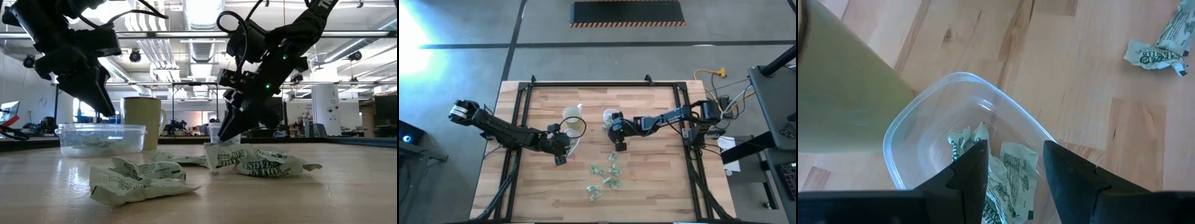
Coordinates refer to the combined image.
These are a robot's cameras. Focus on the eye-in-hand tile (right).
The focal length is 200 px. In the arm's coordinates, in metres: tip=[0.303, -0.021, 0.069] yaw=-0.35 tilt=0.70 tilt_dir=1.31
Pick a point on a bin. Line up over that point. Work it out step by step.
Bin: at (922, 134)
Where the gripper would land: (1017, 162)
Gap right in the image ~ -0.087 m
Gap up in the image ~ 0.028 m
Image right, in the arm's axes = (cos(yaw), sin(yaw)) = (cos(-0.35), sin(-0.35)) = (0.939, -0.343)
Image up, in the arm's axes = (-sin(yaw), cos(yaw)) = (0.343, 0.939)
Move = gap right * image right + gap up * image up = -0.087 * (0.939, -0.343) + 0.028 * (0.343, 0.939) = (-0.072, 0.056) m
Target = tip + move = (0.303, -0.021) + (-0.072, 0.056) = (0.231, 0.035) m
Distance to move = sqrt((-0.072)**2 + 0.056**2) = 0.091 m
Lined up to begin with (within 0.02 m)? 0.091 >= 0.02, so no
